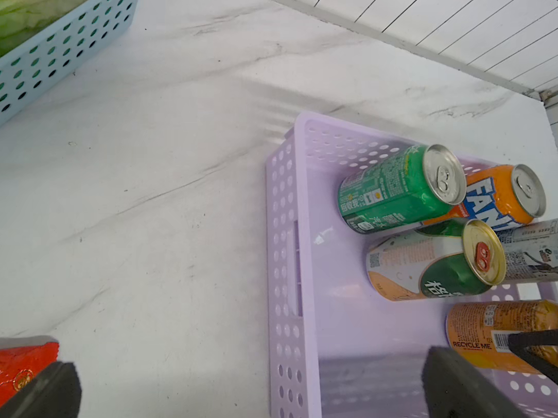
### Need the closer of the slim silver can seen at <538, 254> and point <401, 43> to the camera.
The slim silver can seen at <538, 254>

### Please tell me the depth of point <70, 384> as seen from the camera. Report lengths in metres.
0.089 m

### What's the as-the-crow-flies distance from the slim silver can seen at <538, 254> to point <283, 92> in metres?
0.298 m

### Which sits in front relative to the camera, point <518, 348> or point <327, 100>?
Point <518, 348>

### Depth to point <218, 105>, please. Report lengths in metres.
0.356 m

